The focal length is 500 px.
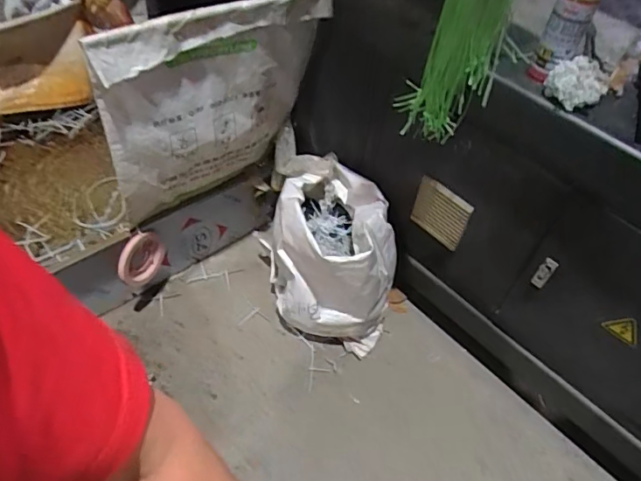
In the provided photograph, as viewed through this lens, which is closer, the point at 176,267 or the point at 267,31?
the point at 267,31

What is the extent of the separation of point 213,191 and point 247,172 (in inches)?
4.62

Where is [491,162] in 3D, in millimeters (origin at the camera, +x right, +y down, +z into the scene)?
(355, -162, 1036)

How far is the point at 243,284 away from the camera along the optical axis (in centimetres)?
154.1

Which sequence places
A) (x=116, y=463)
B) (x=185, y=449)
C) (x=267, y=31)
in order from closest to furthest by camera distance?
(x=116, y=463), (x=185, y=449), (x=267, y=31)

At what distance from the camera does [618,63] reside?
939 mm

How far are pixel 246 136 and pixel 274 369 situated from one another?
624mm

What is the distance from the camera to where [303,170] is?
4.616 feet

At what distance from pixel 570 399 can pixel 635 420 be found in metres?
0.145

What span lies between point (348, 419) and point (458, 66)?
34.61 inches

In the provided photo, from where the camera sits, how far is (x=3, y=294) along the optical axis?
21.0 cm

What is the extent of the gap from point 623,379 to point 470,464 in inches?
15.84

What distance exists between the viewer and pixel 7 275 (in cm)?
21.8

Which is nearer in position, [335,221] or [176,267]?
[335,221]

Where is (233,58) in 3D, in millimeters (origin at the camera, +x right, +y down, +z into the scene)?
(-191, -398, 1097)

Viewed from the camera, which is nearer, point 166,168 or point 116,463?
point 116,463

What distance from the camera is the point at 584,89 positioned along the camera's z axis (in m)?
0.806

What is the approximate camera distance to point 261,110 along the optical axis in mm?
1248

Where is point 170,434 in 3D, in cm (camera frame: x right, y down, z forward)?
(-9.4, 12.1, 31.3)

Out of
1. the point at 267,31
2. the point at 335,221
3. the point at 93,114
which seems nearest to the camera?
the point at 267,31

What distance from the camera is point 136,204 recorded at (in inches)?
47.89

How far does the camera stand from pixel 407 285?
4.788 ft

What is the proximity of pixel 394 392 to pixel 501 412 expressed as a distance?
276mm
